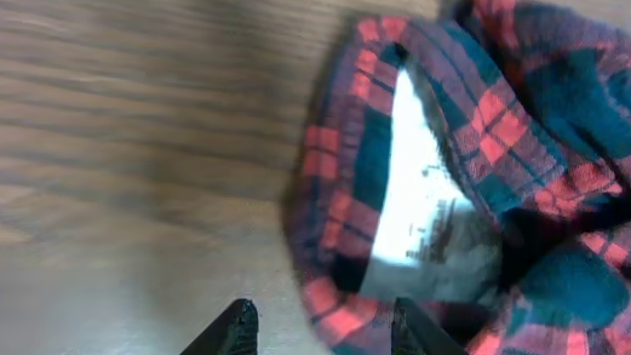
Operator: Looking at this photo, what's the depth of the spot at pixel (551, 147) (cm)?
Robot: I'd say 17.2 cm.
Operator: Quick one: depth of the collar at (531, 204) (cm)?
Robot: Close to 18.5 cm.
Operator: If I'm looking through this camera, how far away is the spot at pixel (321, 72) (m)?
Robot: 0.196 m, roughly.
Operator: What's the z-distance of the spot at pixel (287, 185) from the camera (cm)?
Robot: Depth: 18.3 cm.
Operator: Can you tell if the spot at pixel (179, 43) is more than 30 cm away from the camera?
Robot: No.
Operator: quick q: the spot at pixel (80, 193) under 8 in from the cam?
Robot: Yes.
